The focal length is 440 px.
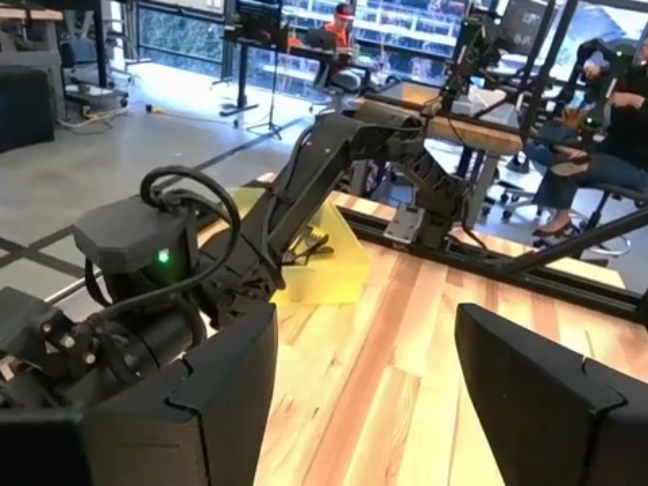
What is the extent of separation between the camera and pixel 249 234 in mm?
383

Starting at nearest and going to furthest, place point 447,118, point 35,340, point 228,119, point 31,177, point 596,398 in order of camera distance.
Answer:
point 596,398
point 35,340
point 447,118
point 31,177
point 228,119

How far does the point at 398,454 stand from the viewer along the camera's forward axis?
41.2cm

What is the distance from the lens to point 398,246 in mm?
775

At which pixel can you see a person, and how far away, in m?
(640, 93), 2.112 m

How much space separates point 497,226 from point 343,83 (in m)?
2.01

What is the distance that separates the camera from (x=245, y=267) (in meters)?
0.36

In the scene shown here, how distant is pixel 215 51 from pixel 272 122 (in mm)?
1211

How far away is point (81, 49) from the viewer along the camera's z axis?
394.7 cm

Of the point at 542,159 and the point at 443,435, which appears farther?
the point at 542,159

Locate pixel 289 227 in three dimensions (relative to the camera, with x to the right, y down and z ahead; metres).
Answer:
(-0.031, -0.014, 0.395)

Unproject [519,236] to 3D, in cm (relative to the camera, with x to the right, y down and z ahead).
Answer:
(122.2, -3.8, 272.5)

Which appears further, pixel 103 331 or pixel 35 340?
pixel 103 331

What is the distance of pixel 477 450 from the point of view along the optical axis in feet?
1.41

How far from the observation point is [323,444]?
1.340ft

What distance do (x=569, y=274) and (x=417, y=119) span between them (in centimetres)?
47.4

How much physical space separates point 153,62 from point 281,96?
169.0cm

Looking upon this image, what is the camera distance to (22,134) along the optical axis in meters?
2.88
